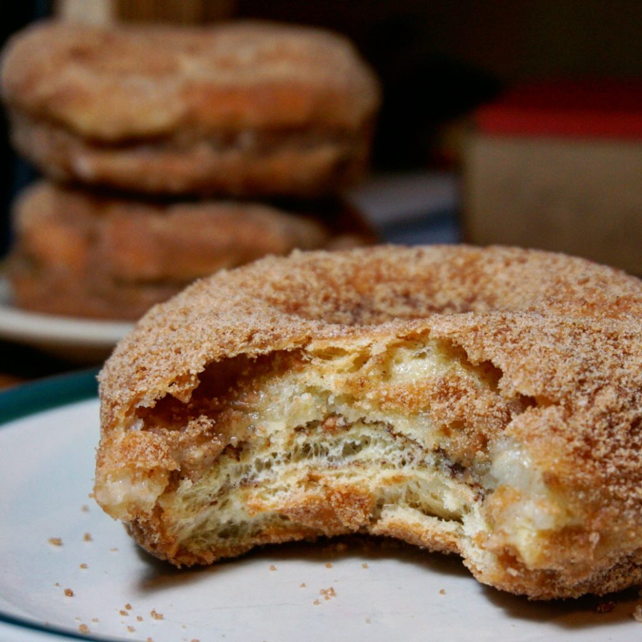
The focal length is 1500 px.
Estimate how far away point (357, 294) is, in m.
0.259
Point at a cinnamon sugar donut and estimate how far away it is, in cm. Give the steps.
Position in the image: (143, 247)
Edge pixels: (7, 263), (365, 227)
Span in the image = √((365 - 7)² + (263 - 227)²) = 360 px
True span ≈ 8.7 cm
Depth = focal length × true span / span in the image = 1500 × 8.7 / 360 = 36.2 cm
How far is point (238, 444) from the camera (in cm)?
23.9
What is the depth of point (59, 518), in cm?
24.5
